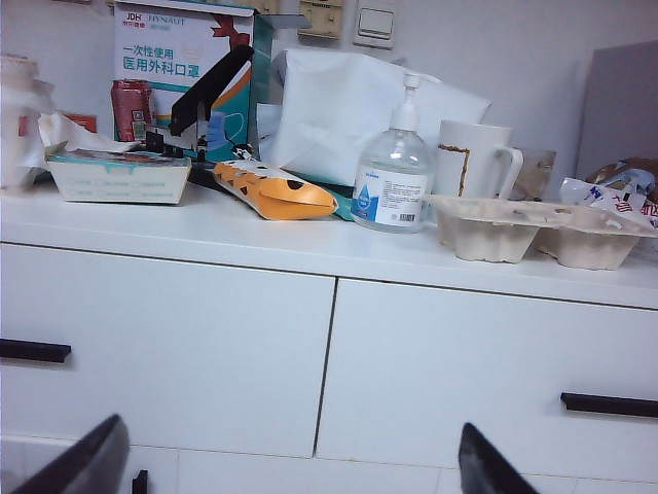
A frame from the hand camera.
1. Approach-axis distance from fingertips to the sanitiser bottle, please. Report lengths in cm. Round it.
39
2. Does aligning the hand with the sanitiser bottle involve moving right? Write 1 for yes and 0 for no.
1
